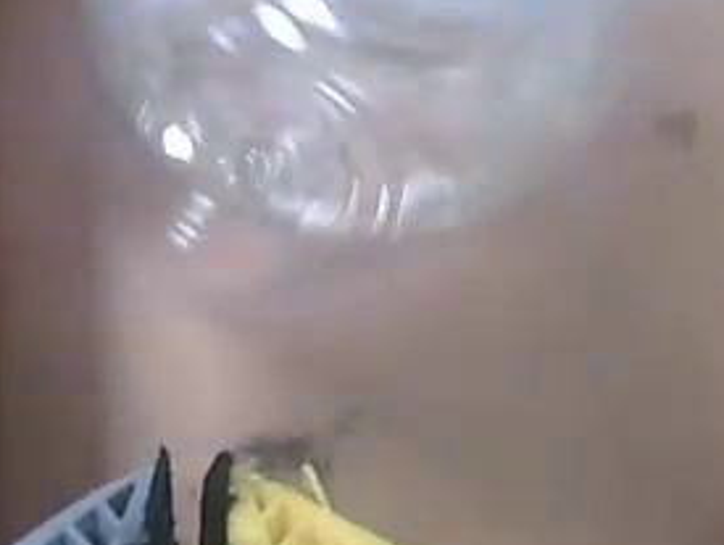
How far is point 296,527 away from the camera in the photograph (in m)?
0.117

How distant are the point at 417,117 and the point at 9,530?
80 millimetres

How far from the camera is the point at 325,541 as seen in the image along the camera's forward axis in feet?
0.376

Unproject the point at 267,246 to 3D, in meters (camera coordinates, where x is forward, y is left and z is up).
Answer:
(0.167, 0.013, 0.004)

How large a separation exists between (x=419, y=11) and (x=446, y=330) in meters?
0.045

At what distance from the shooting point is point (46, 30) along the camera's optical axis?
0.165 metres

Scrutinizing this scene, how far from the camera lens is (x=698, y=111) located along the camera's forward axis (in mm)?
180

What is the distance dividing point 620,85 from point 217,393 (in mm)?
73

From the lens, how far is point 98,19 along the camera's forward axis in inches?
6.54

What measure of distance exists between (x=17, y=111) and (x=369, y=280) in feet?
0.176

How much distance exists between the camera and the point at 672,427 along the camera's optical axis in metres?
0.175

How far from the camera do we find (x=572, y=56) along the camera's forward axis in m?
0.176

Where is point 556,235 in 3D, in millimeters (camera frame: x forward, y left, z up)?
(174, -28, 5)

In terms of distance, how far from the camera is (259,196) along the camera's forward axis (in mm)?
167

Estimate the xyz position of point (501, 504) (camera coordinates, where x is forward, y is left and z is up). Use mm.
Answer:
(170, -20, -33)

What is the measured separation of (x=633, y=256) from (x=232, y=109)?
0.061 meters

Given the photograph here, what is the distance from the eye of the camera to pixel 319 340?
16.7 cm

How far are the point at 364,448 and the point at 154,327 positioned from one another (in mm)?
34
